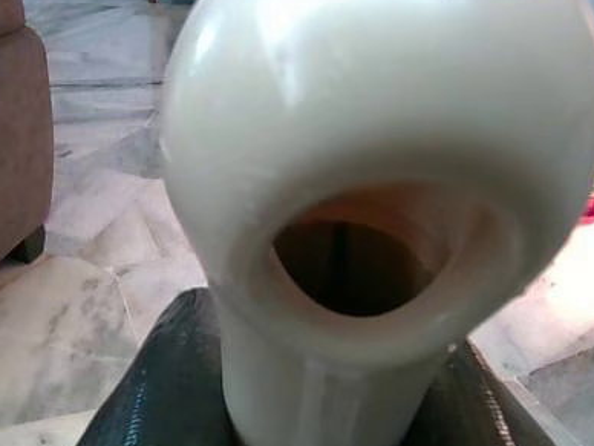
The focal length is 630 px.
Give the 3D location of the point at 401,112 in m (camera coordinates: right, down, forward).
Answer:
(0.009, -0.010, 0.057)

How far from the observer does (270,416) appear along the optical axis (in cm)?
6.0

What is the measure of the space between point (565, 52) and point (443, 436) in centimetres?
3.8

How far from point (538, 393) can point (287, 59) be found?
1.07 metres

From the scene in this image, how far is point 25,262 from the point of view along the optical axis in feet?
3.85

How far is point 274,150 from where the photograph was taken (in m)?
0.06

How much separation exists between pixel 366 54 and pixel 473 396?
0.118 feet

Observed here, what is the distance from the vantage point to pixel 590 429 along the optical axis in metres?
0.96

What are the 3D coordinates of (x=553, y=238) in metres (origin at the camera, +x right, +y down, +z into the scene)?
(0.025, 0.002, 0.063)

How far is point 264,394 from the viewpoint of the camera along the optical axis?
58 millimetres

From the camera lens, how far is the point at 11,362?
38.17 inches

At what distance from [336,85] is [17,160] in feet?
3.38

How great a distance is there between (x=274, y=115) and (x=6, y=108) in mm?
982

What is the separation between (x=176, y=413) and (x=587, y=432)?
1.04m

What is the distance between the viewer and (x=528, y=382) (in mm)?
1030

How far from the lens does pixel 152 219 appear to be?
4.346 ft

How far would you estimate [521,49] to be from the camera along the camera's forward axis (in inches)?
2.24

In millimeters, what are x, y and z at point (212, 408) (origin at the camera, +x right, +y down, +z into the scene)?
(-9, 19, 63)
